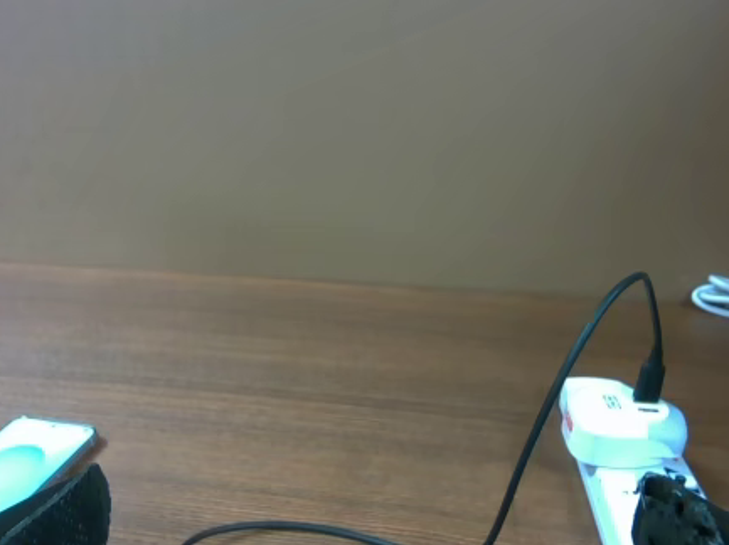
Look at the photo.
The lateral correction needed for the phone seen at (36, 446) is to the left.
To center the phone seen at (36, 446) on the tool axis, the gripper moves 228 millimeters left and 169 millimeters down.
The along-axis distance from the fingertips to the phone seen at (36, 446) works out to 217 millimeters.
